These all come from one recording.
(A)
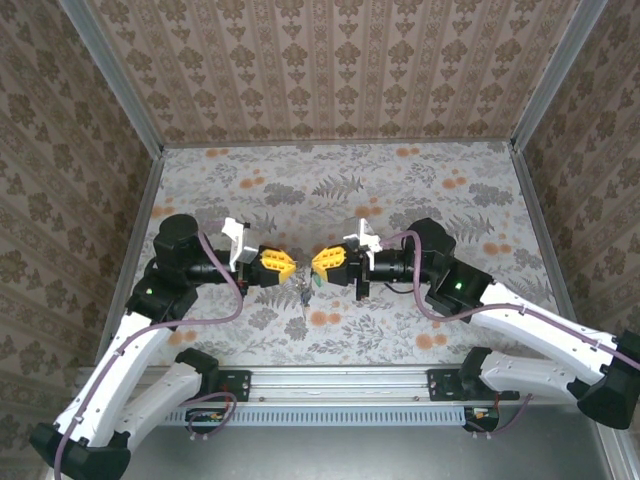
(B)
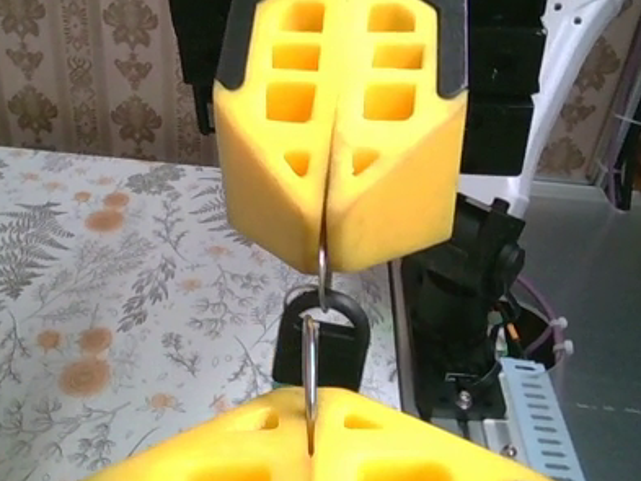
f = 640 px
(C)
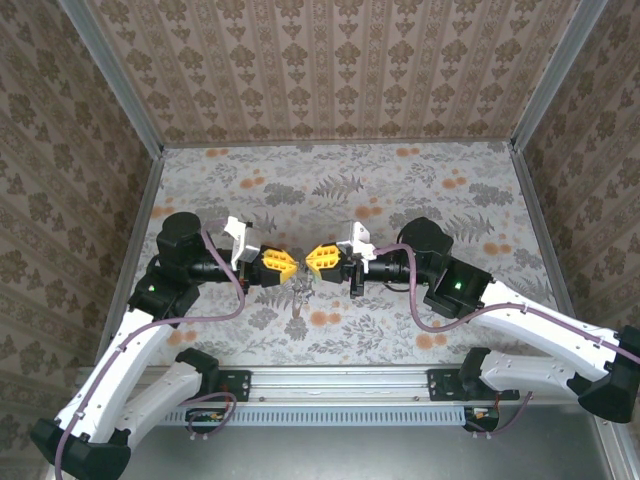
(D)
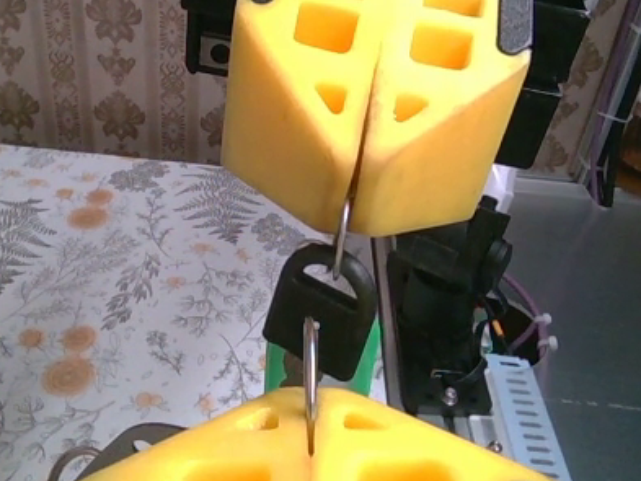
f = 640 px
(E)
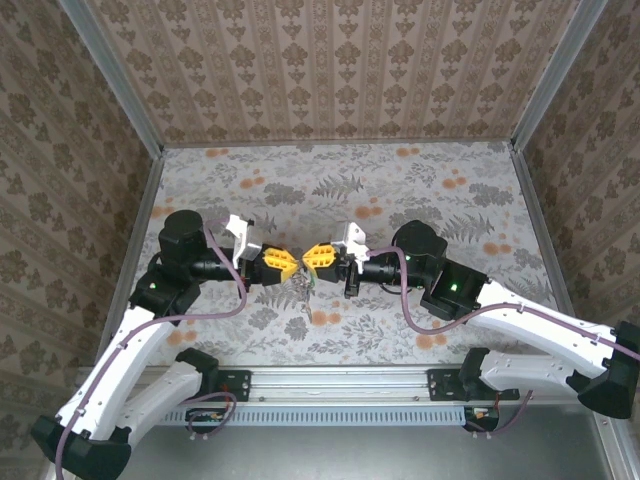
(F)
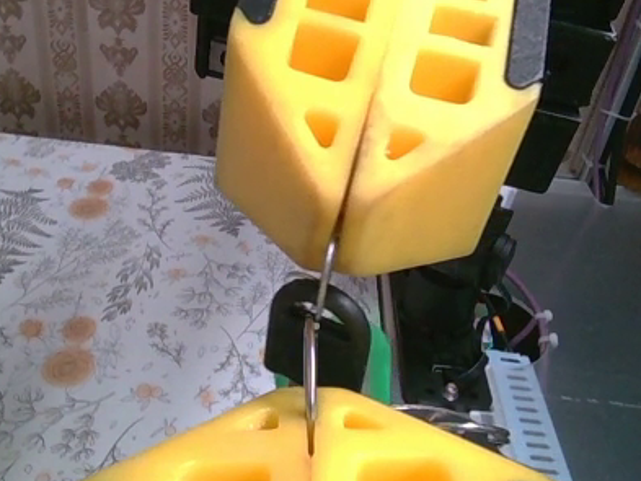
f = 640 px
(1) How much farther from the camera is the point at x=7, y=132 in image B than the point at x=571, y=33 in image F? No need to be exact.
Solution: 0.70 meters.
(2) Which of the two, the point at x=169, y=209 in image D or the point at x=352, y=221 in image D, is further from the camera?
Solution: The point at x=169, y=209 in image D.
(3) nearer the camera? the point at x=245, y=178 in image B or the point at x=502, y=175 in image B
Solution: The point at x=245, y=178 in image B.
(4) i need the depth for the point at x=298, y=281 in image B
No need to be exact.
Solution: 0.64 meters.
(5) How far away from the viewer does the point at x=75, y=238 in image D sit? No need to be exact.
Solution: 0.64 meters.
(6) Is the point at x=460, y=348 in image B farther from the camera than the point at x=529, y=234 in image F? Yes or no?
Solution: No.
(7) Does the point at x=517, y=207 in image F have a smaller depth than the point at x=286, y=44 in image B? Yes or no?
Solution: No.
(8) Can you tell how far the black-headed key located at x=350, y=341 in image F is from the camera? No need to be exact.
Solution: 0.11 meters.
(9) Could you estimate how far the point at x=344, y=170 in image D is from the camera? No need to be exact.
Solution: 0.09 meters.
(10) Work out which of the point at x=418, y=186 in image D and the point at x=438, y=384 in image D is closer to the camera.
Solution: The point at x=418, y=186 in image D.
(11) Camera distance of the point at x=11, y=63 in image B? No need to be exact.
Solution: 0.79 meters.
